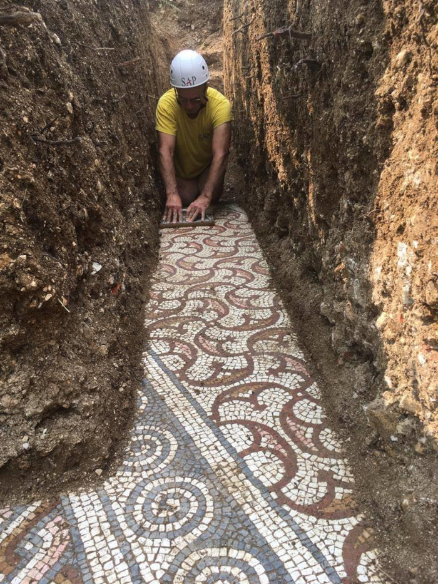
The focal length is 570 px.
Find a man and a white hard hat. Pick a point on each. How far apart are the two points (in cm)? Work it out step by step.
Man: pixel (193, 139), depth ≈ 363.1 cm
White hard hat: pixel (188, 70), depth ≈ 332.6 cm
Difference across the image ≈ 32.0 cm
Depth difference = 363.1 - 332.6 = 30.5 cm
Total distance = sqrt(difference across the image^2 + depth difference^2) = sqrt(32.0^2 + 30.5^2) = 44.2 cm
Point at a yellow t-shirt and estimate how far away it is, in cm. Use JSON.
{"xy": [192, 130], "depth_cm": 359.1}
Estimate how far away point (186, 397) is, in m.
2.17
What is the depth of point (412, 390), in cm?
178.4
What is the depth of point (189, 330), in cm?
247.8
